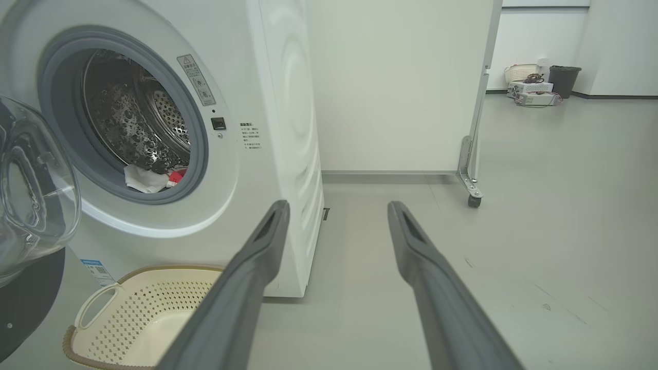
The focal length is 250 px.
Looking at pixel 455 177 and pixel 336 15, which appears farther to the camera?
pixel 455 177

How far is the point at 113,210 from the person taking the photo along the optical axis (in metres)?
0.49

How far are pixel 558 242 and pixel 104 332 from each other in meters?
1.04

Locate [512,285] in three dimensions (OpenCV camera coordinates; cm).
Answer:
(40.7, 22.5, 54.7)

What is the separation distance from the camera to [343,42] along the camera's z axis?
0.76 meters

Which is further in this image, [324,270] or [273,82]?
[324,270]

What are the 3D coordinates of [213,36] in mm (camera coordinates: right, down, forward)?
(-142, -184, 310)

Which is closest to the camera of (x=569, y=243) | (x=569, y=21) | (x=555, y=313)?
(x=555, y=313)

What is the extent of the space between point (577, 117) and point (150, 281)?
2.28 m

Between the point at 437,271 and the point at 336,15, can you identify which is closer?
the point at 437,271

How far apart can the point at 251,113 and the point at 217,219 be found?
0.21 meters

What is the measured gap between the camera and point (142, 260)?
53.1cm

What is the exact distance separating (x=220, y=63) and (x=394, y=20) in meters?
0.60

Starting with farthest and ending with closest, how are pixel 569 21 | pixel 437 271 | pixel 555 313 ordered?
pixel 569 21, pixel 555 313, pixel 437 271

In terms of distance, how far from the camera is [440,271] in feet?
0.24

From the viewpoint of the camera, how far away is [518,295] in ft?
1.72

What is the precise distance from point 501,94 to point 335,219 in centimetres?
222.7

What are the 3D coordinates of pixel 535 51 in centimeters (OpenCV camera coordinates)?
(166.5, -106.5, 195.5)

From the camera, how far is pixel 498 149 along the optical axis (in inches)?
46.75

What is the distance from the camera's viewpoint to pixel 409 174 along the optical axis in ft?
3.39

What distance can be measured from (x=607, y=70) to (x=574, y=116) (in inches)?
26.53

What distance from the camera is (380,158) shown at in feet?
3.09

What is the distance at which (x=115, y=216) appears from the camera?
49.3 cm
